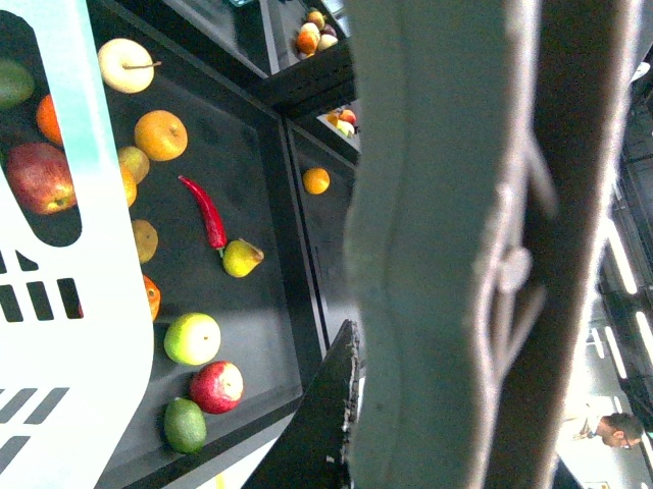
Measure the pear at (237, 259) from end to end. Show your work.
Actual span ≈ 7.2 cm
Endpoints: (226, 271), (252, 245)
Span in the image = √((252 - 226)² + (271 - 245)²) = 37 px
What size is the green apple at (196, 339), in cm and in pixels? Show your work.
Actual span ≈ 8.1 cm
Endpoints: (165, 334), (220, 343)
Span in the image = √((220 - 165)² + (343 - 334)²) = 56 px
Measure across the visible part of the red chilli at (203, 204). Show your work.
Actual span ≈ 14.0 cm
Endpoints: (191, 179), (223, 247)
Span in the image = √((223 - 191)² + (247 - 179)²) = 75 px
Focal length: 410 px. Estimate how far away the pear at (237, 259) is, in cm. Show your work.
Depth = focal length × actual span / span in the image = 410 × 7.2 / 37 = 79.8 cm
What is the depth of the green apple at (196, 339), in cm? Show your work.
Depth = focal length × actual span / span in the image = 410 × 8.1 / 56 = 59.3 cm
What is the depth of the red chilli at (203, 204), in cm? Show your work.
Depth = focal length × actual span / span in the image = 410 × 14.0 / 75 = 76.5 cm
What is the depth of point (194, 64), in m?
0.76
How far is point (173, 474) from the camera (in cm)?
54.7
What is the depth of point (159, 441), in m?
0.57
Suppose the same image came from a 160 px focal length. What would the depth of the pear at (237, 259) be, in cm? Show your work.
Depth = focal length × actual span / span in the image = 160 × 7.2 / 37 = 31.1 cm
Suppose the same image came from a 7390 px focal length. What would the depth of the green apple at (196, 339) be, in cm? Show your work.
Depth = focal length × actual span / span in the image = 7390 × 8.1 / 56 = 1068.9 cm
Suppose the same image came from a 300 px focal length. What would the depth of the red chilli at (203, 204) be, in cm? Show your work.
Depth = focal length × actual span / span in the image = 300 × 14.0 / 75 = 56.0 cm
